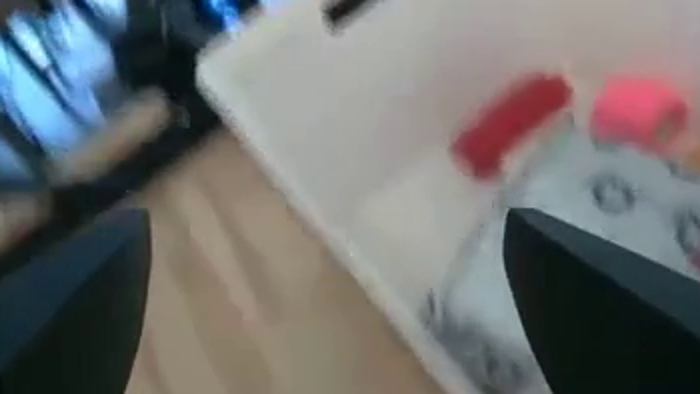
Measured from the camera, the spot at (199, 51) is 0.706 meters away.
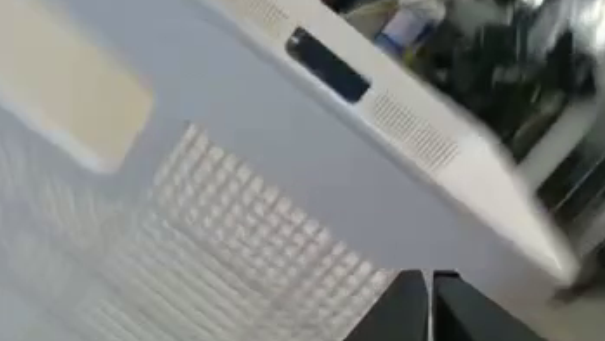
Measured from the camera, the spot at (188, 251) is 0.145 meters away.
